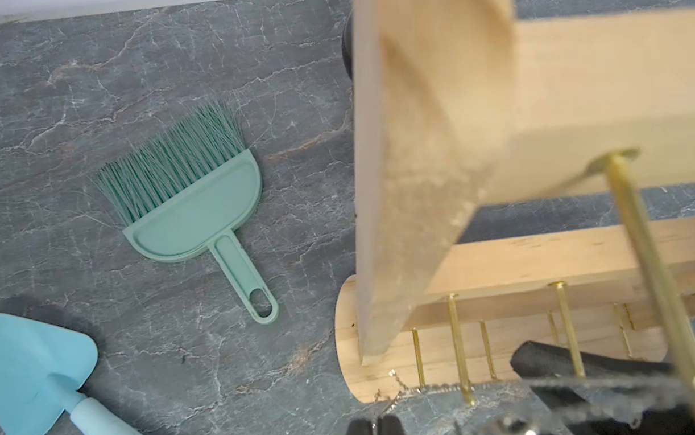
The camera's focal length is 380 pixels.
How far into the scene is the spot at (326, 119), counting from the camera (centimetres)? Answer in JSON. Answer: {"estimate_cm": 37.2}
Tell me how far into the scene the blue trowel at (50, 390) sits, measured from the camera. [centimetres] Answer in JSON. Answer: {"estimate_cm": 28.7}
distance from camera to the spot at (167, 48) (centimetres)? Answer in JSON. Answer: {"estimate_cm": 40.9}
